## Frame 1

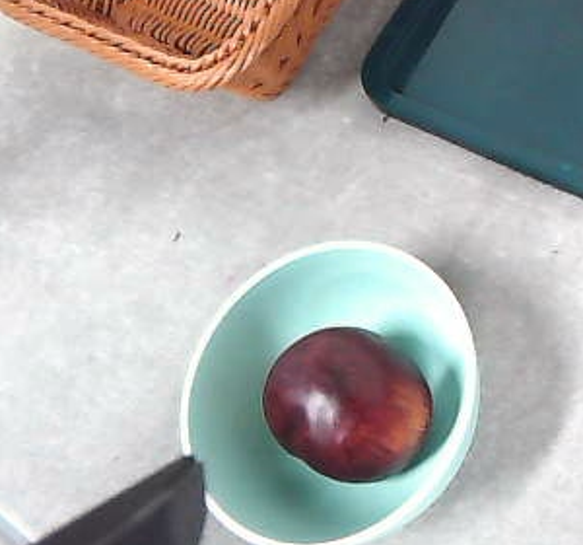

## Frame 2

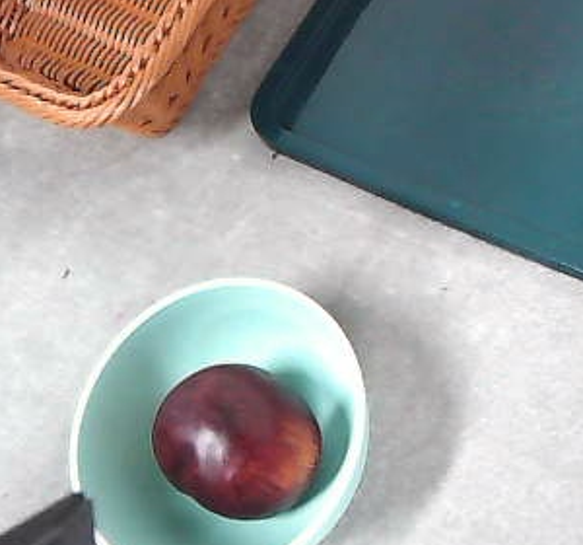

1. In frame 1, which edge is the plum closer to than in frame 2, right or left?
right
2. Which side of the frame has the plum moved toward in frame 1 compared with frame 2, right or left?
right
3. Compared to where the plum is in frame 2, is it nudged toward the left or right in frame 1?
right
